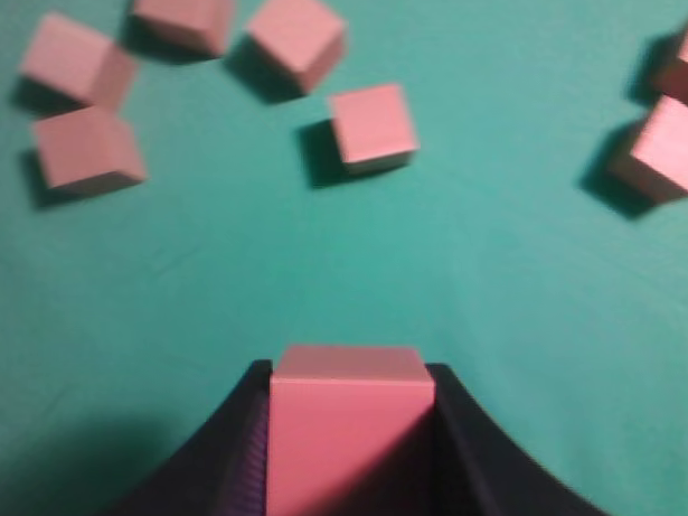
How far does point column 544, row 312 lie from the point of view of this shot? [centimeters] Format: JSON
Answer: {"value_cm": 26}
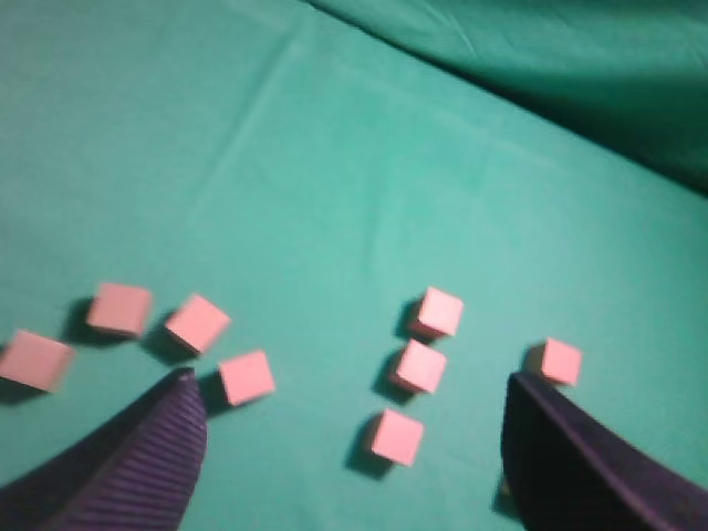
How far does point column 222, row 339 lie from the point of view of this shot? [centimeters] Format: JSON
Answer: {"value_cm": 39}
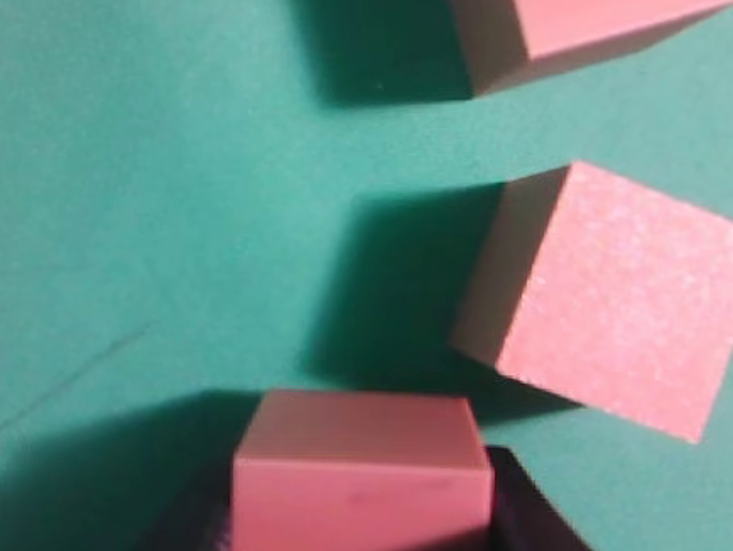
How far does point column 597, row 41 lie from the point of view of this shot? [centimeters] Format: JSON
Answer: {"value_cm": 11}
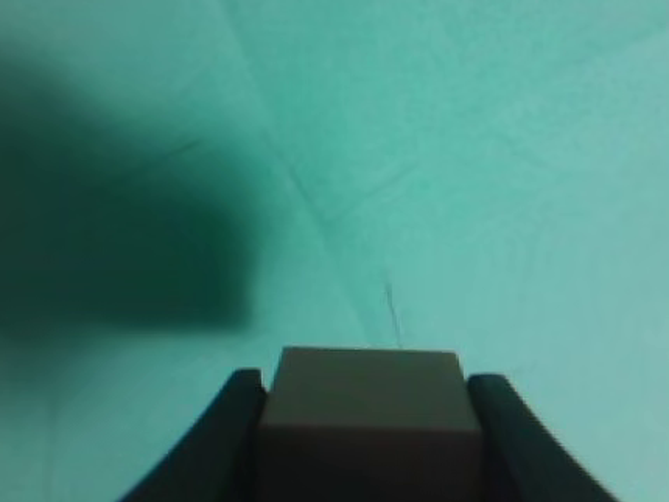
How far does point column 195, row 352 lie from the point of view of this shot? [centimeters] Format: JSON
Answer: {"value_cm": 18}
